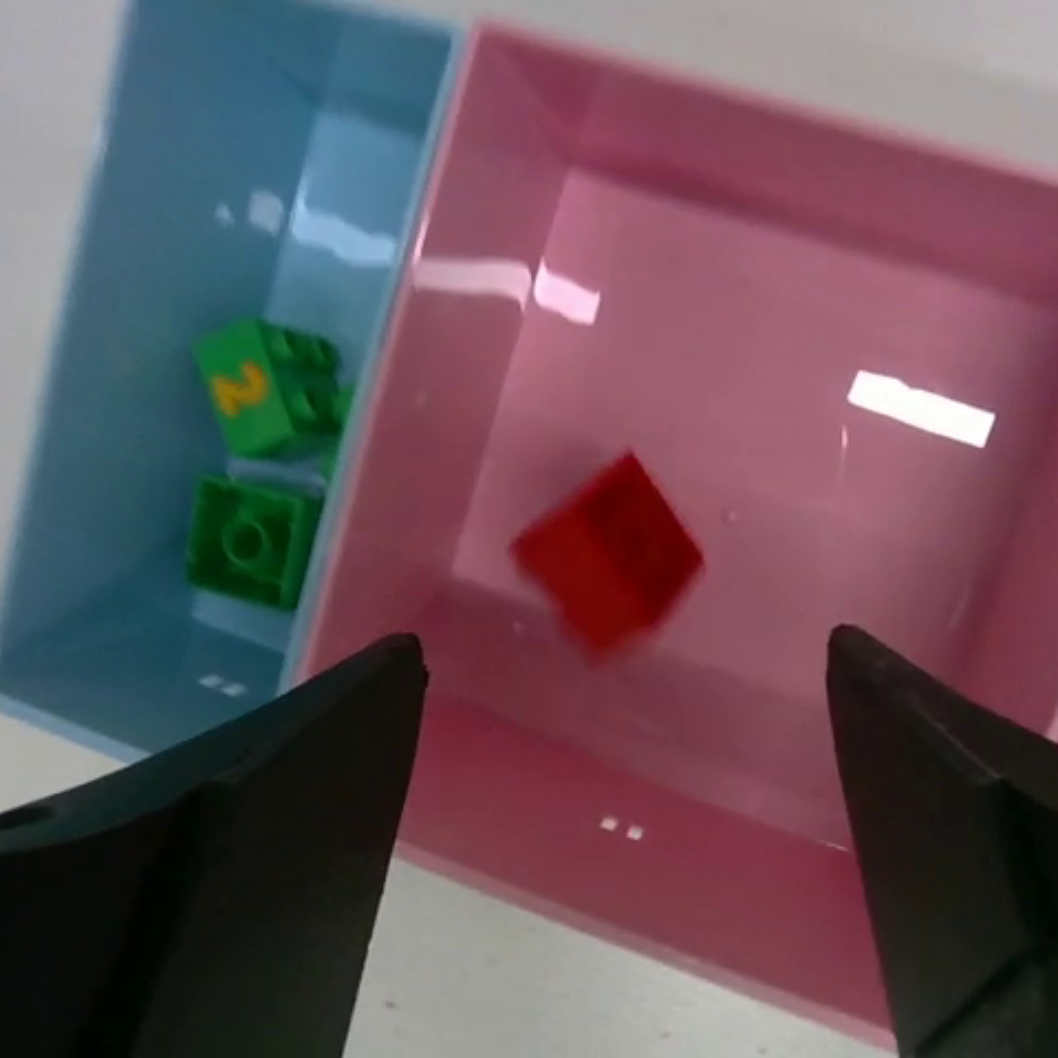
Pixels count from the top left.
After spinning the image a half circle, would the wide pink bin @ (893, 362) lie left or right of centre? Left
With x counting up from the image's left edge, would assigning the green brick @ (250, 530)'s x to the small red brick @ (613, 552) by mistake give an x that is too small or too large? Too small
If a divider is placed between the green brick @ (250, 530) and the small red brick @ (613, 552), on which side of it in the image does the small red brick @ (613, 552) end up, right or left? Right
